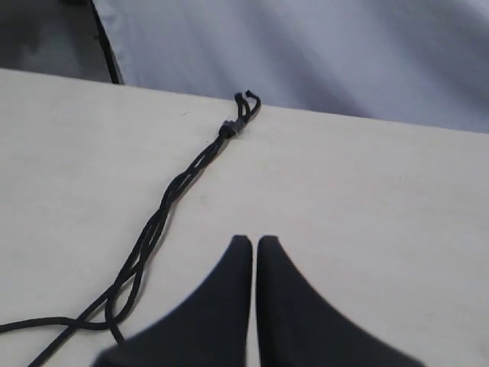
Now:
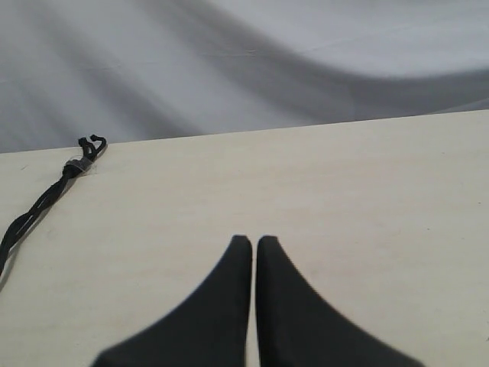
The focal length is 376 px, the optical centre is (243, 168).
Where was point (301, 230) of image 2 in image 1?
[472, 285]
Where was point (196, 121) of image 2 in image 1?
[351, 89]
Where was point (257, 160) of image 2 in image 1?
[426, 170]
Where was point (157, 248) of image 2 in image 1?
[302, 251]
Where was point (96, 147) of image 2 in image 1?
[251, 107]
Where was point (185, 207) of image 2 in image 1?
[335, 208]
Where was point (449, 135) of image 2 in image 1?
out of view
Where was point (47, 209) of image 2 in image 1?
[202, 169]
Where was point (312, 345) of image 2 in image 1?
on the gripper
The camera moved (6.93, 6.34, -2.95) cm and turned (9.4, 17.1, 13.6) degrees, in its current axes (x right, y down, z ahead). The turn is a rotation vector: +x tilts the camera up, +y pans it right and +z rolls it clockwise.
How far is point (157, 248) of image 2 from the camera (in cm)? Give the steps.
In image 1: (302, 251)
Lens distortion: small
Without the rotation = (302, 251) rotated by (-9.4, -17.1, -13.6) degrees = (216, 314)
Shift in y = 314 - 248 = 66 px
Pixels from centre = 314 - 168 = 146 px
Depth = (focal length * move down - pixels from centre * move ahead) / shift = (376 * 6.34 - 146 * (-2.95)) / 66 = (2383.84 - (-430.7)) / 66 = 2814.54 / 66 = 42.6 cm
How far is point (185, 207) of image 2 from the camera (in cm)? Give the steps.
In image 1: (335, 208)
Lens distortion: small
Without the rotation = (335, 208) rotated by (-9.4, -17.1, -13.6) degrees = (237, 260)
Shift in y = 260 - 207 = 53 px
Pixels from centre = 260 - 168 = 92 px
Depth = (focal length * move down - pixels from centre * move ahead) / shift = (376 * 6.34 - 92 * (-2.95)) / 53 = (2383.84 - (-271.4)) / 53 = 2655.24 / 53 = 50.1 cm
